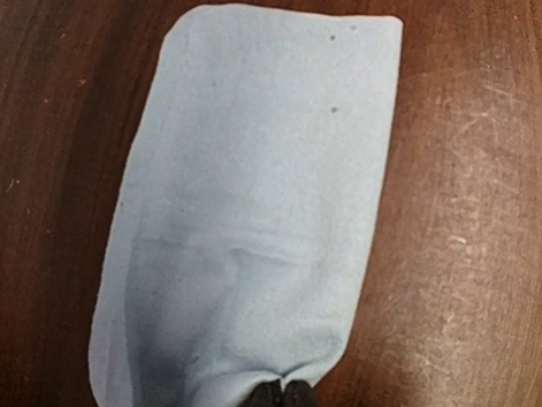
How far away does the surface at 214,92 sit from the point where this was shot? -> 0.110 meters
Give me the direct distance from the surface at 74,36 to the surface at 150,254. -> 0.087 meters
Estimate how far from the lens the surface at 150,254 is. -> 0.106 meters
